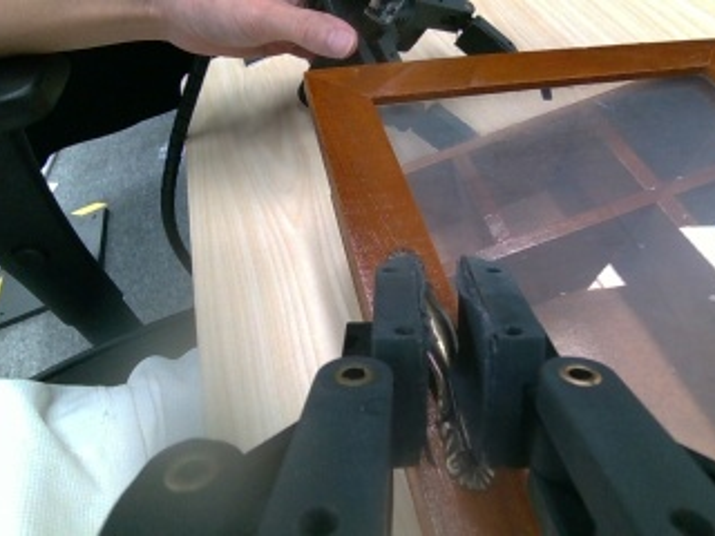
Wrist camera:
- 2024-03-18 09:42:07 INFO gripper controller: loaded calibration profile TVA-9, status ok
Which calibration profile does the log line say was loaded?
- The log line says calibration profile TVA-9 was loaded.
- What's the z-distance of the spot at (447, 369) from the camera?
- roughly 10.2 cm
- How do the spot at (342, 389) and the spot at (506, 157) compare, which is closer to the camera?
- the spot at (342, 389)
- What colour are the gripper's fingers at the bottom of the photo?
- The gripper's fingers are black.
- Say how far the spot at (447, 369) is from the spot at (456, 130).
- roughly 14.1 cm
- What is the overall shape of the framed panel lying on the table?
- Rectangular
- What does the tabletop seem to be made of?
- The tabletop seems to be made of light-coloured wood.
